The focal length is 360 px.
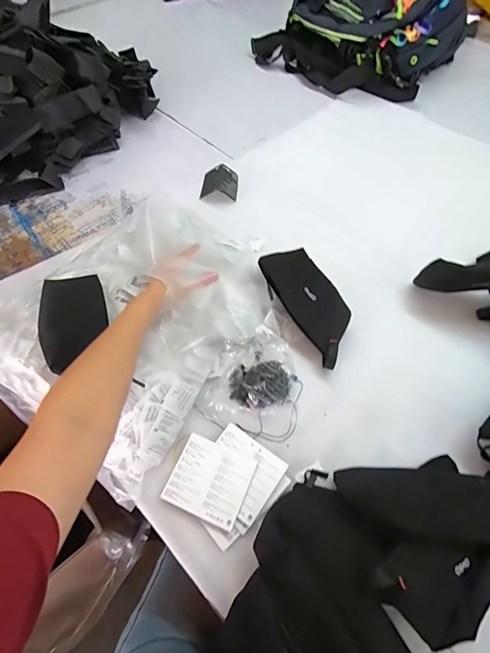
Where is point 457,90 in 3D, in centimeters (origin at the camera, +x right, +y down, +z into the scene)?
(71.6, -79.6, 120.4)

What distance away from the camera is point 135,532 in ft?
2.129

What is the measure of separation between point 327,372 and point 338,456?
0.131m

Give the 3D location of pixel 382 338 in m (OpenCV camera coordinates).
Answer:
(0.232, 0.020, 0.601)

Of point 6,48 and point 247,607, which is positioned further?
point 6,48

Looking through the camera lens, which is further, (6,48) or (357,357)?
(6,48)

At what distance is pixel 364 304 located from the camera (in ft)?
2.055

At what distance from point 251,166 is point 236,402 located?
0.594 meters

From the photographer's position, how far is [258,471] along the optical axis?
0.477 m

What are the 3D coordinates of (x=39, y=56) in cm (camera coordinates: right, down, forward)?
(-42.7, -56.0, 74.0)

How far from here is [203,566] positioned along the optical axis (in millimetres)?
435

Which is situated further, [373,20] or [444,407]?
[373,20]

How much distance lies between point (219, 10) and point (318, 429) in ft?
5.931

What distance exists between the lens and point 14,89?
0.775 meters

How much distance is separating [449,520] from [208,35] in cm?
186.0

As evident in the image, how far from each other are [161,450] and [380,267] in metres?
0.509

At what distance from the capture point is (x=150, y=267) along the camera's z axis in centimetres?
57.4

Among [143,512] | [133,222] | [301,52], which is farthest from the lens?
[301,52]

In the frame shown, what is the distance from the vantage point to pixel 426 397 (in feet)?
1.803

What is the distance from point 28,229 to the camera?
0.744 metres

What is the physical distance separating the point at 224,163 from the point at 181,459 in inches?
25.95

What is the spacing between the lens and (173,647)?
0.435 metres

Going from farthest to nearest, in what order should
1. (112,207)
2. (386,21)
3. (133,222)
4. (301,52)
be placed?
(301,52) > (386,21) > (112,207) > (133,222)
